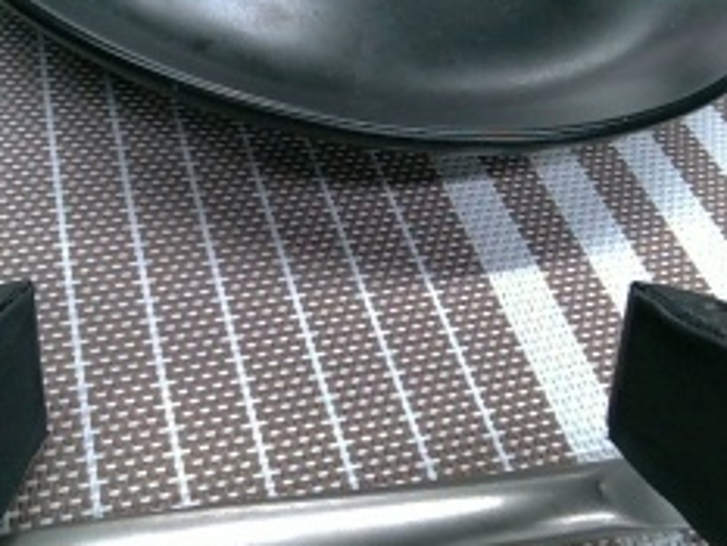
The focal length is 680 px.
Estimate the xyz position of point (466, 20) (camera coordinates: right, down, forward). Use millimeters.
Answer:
(24, -60, 165)

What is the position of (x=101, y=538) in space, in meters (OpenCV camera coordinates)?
(-0.035, 0.036, 0.086)

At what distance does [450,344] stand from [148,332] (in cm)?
5.3

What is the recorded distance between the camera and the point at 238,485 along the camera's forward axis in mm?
101

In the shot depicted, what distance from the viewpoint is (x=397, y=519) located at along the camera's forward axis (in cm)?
9.8

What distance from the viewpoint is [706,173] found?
16.4 cm

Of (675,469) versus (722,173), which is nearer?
(675,469)

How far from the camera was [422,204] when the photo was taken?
140mm

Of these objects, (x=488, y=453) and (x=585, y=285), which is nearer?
(x=488, y=453)

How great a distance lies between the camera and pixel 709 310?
8.7cm

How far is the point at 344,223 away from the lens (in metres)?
0.13

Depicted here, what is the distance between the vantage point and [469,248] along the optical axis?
0.14 metres

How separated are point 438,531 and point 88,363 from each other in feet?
0.20

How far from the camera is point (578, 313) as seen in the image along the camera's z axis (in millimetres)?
133

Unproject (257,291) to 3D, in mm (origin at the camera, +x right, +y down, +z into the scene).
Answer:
(-19, 3, 120)

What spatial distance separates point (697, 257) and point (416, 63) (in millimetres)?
71

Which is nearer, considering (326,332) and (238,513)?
(238,513)

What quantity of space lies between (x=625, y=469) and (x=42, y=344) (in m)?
0.09

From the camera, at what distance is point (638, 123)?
0.410 feet

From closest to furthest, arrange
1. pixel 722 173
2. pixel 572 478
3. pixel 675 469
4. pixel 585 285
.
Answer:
pixel 675 469 < pixel 572 478 < pixel 585 285 < pixel 722 173

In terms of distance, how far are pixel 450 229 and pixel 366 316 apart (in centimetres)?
2.8

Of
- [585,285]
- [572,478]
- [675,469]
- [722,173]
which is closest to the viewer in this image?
[675,469]
